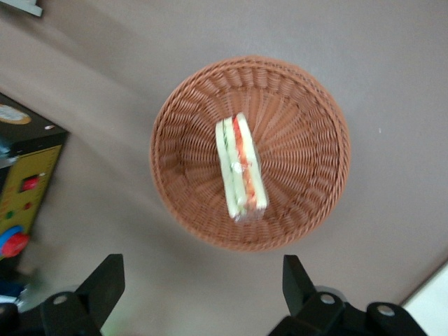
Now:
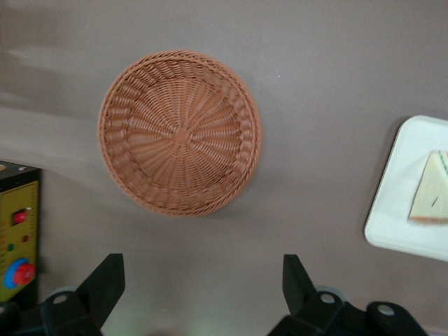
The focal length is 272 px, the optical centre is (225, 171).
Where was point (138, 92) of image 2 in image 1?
[217, 89]
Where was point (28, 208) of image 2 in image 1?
[41, 174]
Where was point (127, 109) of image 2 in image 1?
[196, 104]
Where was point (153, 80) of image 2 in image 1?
[240, 83]
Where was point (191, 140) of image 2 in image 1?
hidden
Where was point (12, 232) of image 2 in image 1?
[17, 198]
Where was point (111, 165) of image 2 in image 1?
[157, 163]
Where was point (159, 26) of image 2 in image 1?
[270, 21]
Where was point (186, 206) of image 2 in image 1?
[223, 236]
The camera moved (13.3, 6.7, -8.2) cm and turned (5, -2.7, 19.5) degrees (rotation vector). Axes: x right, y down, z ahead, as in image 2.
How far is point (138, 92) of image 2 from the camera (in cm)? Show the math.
Same point in image 1: (217, 89)
Lens distortion: small
Corrected for the turn = (217, 89) rotated by (-5, 2.7, -19.5) degrees = (207, 119)
Disparity in x = 207 - 138 = 69 px
Pixels from centre = 207 - 225 = -18 px
Depth = (focal length * move right - pixels from centre * move ahead) / disparity = (272 * 13.3 - (-18) * (-8.2)) / 69 = (3617.6 - 147.6) / 69 = 3470 / 69 = 50.3 cm
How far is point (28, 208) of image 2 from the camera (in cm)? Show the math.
Same point in image 1: (41, 174)
Lens distortion: small
Corrected for the turn = (41, 174) rotated by (-5, 2.7, -19.5) degrees = (72, 255)
Disparity in y = 255 - 208 = 47 px
Pixels from centre = 255 - 171 = 84 px
Depth = (focal length * move down - pixels from centre * move ahead) / disparity = (272 * 6.7 - 84 * (-8.2)) / 47 = (1822.4 - (-688.8)) / 47 = 2511.2 / 47 = 53.4 cm
